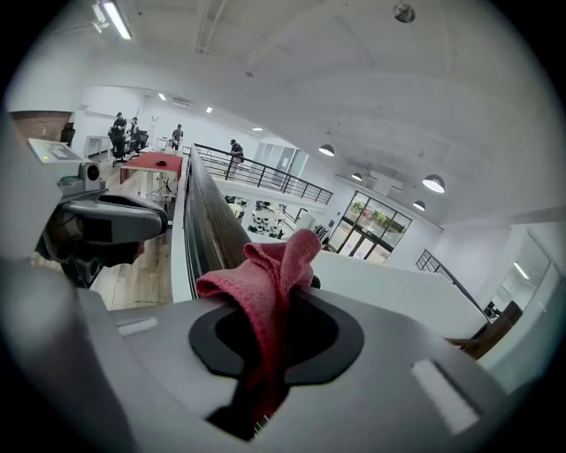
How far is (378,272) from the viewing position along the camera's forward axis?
108.1 cm

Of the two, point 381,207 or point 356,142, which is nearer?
point 356,142

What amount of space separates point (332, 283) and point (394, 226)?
5856 millimetres

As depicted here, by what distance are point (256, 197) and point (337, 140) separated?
359.2 cm

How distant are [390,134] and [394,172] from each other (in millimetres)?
2158

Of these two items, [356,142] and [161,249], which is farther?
[356,142]

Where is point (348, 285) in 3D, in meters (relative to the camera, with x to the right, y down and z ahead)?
(0.731, 0.701, 1.280)

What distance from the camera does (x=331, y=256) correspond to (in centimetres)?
149.2

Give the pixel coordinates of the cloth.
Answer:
[274, 274]

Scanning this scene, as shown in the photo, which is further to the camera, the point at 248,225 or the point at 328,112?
the point at 248,225

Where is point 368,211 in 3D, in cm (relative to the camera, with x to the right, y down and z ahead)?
(436.2, -51.9, 601.3)

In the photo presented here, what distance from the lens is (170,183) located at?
1.12m

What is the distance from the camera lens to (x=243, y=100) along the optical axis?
2.76m

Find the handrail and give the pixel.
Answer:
[208, 221]

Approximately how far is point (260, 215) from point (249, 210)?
0.86 m

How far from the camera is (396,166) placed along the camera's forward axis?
3.67 meters

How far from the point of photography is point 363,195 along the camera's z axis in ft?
20.45

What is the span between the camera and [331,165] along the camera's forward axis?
5.90 metres

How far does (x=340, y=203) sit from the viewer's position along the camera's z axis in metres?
6.85
